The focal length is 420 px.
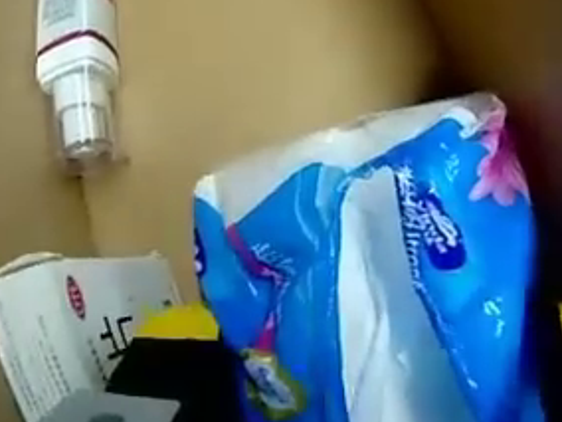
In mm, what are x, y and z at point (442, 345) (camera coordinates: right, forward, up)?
(29, 74, -27)

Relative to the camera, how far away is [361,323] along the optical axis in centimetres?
7.9

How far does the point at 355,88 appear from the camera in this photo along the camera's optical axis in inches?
5.37

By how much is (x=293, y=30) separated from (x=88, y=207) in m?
0.103

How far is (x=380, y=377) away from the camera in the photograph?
78 mm

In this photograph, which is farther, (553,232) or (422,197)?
(553,232)

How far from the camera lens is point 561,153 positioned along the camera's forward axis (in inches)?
3.30

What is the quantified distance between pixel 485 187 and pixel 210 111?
0.097 m

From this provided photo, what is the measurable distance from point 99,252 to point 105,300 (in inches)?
1.98

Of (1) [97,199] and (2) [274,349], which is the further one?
(1) [97,199]

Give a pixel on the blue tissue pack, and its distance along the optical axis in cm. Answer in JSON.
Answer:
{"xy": [378, 345], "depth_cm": 7.9}

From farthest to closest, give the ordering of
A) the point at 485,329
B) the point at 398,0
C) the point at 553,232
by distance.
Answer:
1. the point at 398,0
2. the point at 553,232
3. the point at 485,329

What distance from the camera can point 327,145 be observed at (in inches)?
3.66

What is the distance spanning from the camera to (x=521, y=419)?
73 millimetres

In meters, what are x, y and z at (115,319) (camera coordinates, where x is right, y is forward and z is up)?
(-0.045, 0.104, -0.031)

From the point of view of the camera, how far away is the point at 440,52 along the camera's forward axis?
132mm

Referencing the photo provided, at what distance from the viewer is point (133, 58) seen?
0.152 metres

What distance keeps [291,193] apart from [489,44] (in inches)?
2.74
